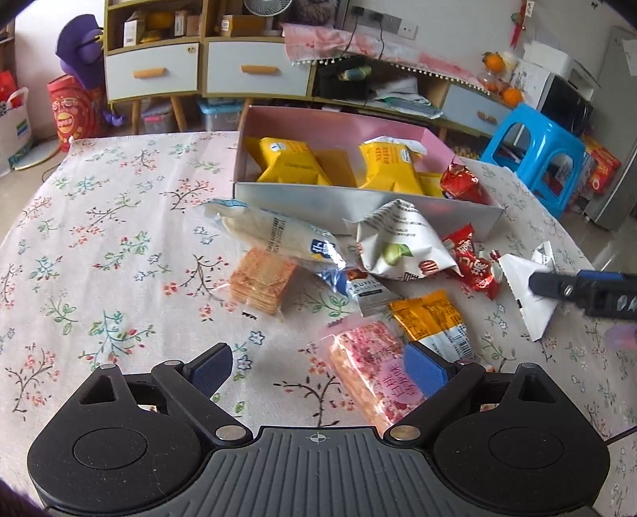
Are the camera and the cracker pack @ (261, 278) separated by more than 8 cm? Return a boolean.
True
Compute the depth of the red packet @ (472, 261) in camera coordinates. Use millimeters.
It's about 212 mm away.
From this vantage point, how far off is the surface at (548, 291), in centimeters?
15.5 cm or so.
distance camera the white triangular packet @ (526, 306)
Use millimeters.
It's roughly 196 mm from the lens.
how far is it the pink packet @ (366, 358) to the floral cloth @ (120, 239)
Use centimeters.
About 21.5 cm, straight-line.
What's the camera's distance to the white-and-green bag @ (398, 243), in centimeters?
18.6 cm or so.
